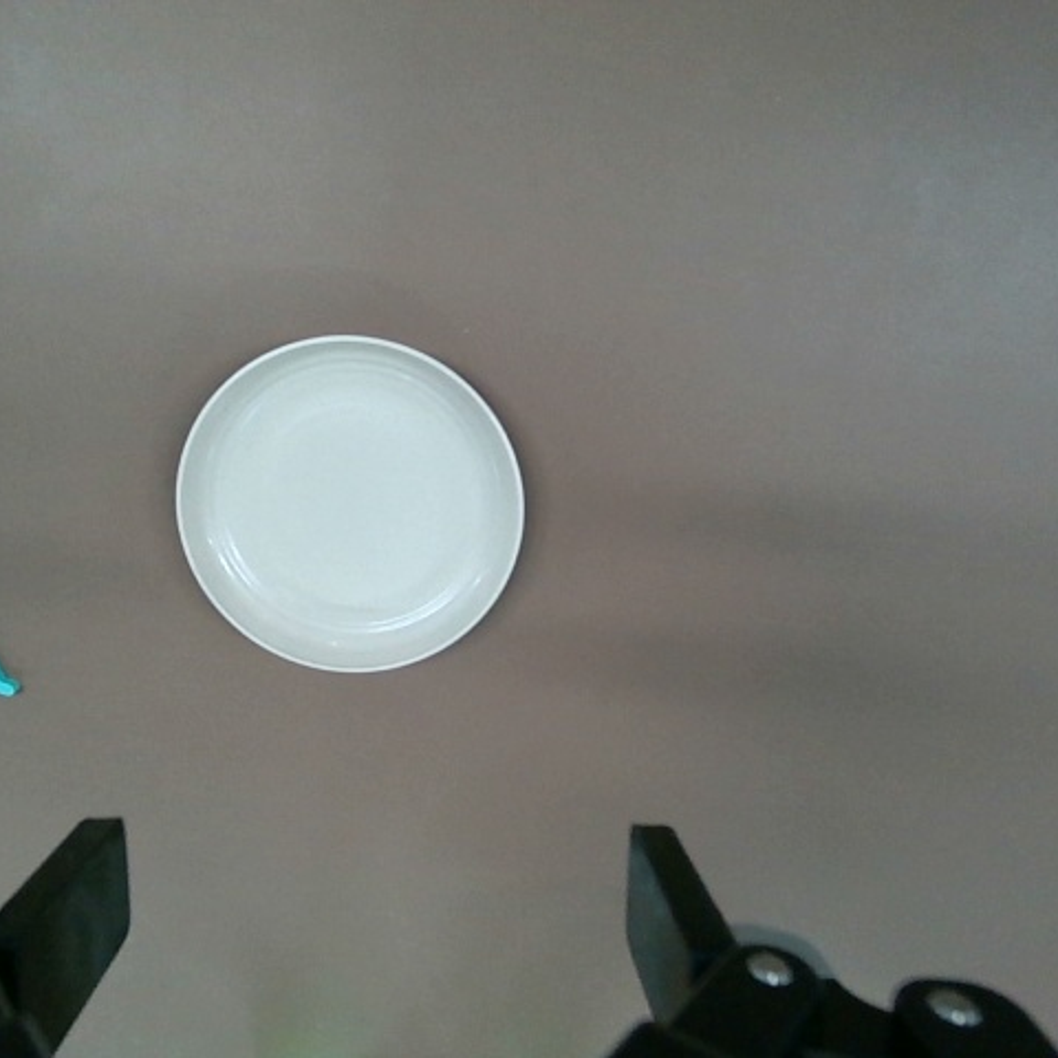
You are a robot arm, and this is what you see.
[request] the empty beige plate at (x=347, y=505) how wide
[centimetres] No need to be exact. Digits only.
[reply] 20
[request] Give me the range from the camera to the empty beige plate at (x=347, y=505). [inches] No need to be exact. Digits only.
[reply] 20
